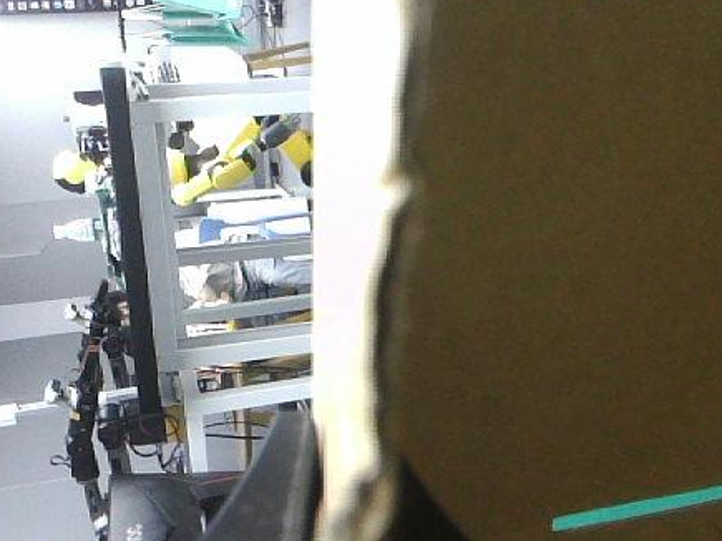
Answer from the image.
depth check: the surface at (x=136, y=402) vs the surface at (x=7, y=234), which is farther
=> The surface at (x=7, y=234)
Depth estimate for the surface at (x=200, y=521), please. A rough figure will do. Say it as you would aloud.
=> Five feet
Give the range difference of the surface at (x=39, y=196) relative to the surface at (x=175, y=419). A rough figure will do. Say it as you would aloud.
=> Eleven feet
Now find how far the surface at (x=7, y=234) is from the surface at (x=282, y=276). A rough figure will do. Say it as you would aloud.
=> Nine feet
